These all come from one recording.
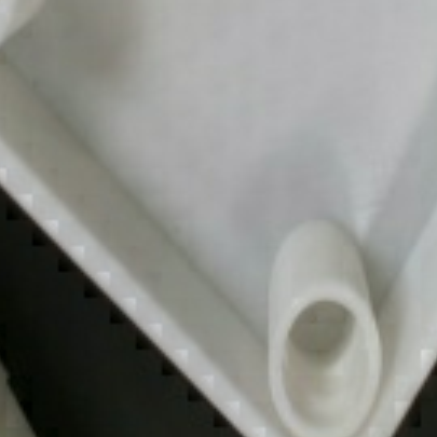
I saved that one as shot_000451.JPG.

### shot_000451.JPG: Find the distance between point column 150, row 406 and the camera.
18.7 centimetres

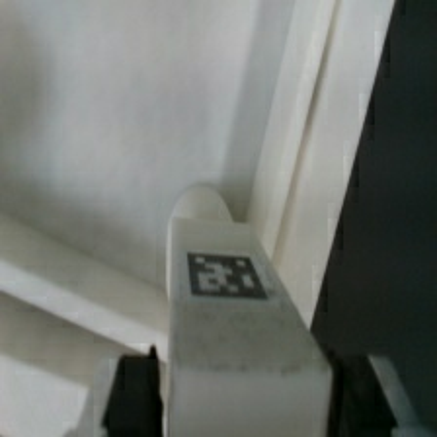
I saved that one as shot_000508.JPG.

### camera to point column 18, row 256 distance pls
12.0 centimetres

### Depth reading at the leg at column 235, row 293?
8.0 centimetres

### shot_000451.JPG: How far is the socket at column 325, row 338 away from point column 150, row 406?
6.5 centimetres

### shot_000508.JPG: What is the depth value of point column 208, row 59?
14.0 centimetres

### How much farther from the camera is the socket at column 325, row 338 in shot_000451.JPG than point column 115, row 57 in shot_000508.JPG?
3.9 centimetres

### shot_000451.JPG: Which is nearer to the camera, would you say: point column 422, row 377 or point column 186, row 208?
Point column 422, row 377

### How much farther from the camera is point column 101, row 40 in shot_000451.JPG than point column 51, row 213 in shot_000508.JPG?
2.2 centimetres

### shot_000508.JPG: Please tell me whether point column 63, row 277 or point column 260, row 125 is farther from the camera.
Point column 260, row 125

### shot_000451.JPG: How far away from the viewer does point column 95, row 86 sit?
16.3 centimetres

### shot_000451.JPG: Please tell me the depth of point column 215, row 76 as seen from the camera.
15.9 centimetres

